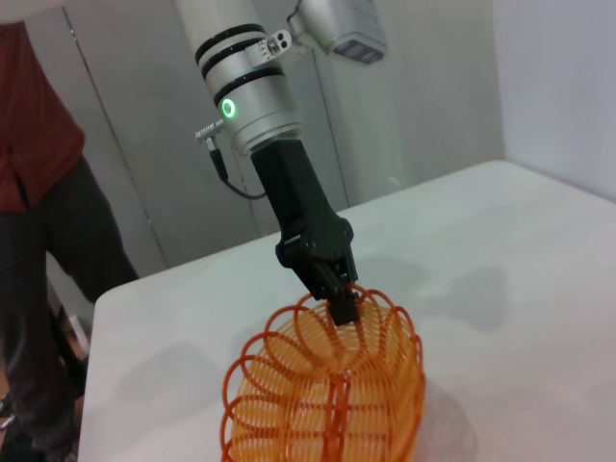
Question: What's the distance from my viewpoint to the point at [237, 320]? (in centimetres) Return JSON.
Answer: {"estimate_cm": 62.4}

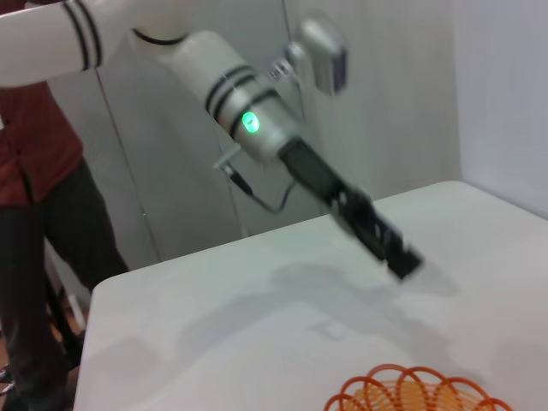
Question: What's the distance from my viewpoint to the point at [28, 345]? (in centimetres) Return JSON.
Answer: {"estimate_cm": 126.9}

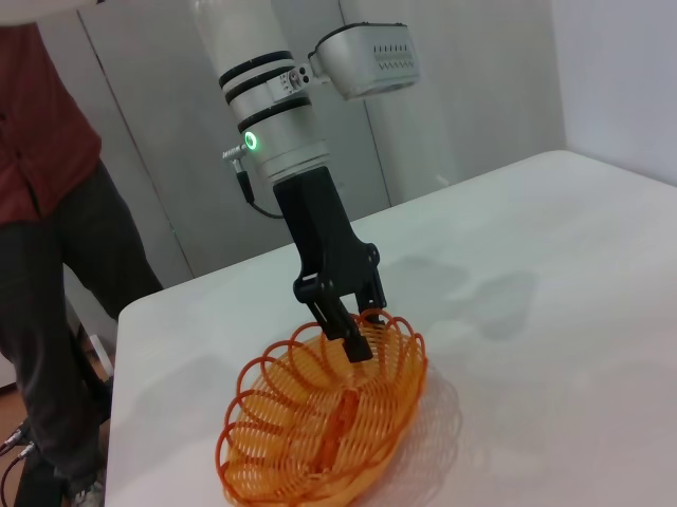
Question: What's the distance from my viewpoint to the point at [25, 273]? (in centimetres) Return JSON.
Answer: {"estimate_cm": 116.7}

